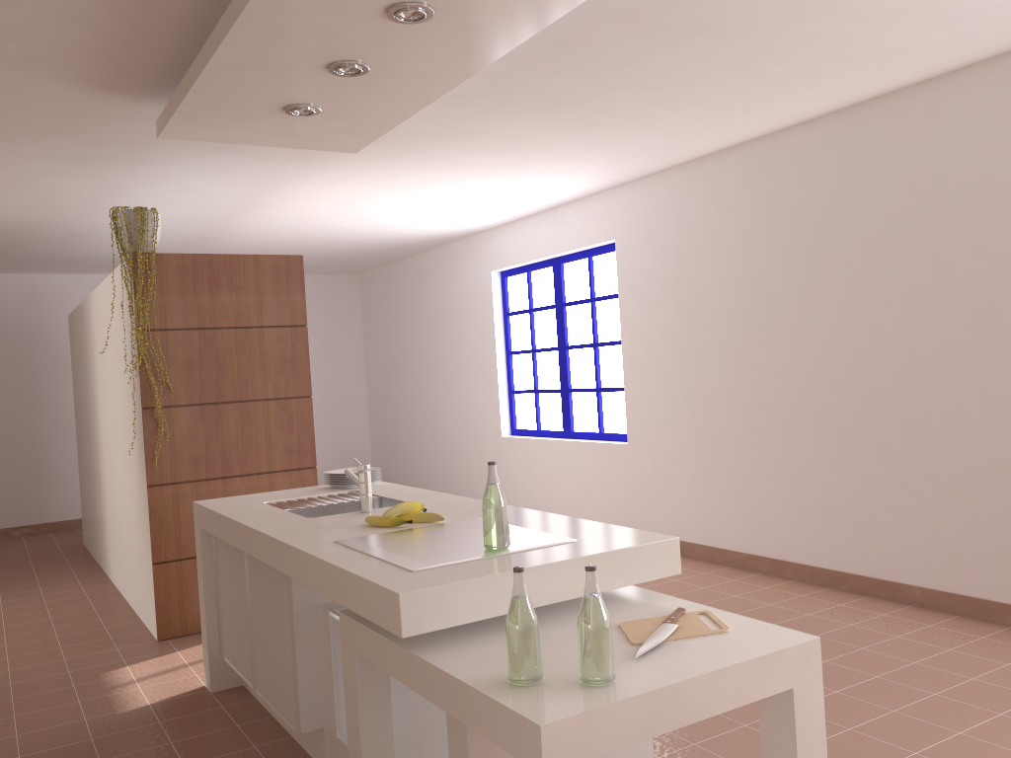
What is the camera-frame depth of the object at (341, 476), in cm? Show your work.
Edge pixels: (323, 477), (382, 473)
Real span across the view: about 26.4 cm
Apparent span = sqrt((382 - 323)^2 + (477 - 473)^2) = 59 px
Focal length: about 880 px
Distance = focal length * real span / apparent span = 880 * 26.4 / 59 = 393.8 cm
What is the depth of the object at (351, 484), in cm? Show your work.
Edge pixels: (324, 480), (380, 480)
Real span across the view: about 25.4 cm
Apparent span = 380 - 324 = 56 px
Distance = focal length * real span / apparent span = 880 * 25.4 / 56 = 399.1 cm
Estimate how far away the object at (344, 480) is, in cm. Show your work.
Edge pixels: (323, 477), (381, 477)
Real span across the view: about 26.4 cm
Apparent span = 381 - 323 = 58 px
Distance = focal length * real span / apparent span = 880 * 26.4 / 58 = 400.6 cm
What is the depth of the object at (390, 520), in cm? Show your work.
Edge pixels: (365, 521), (410, 521)
Real span across the view: about 14.4 cm
Apparent span = 410 - 365 = 45 px
Distance = focal length * real span / apparent span = 880 * 14.4 / 45 = 281.6 cm
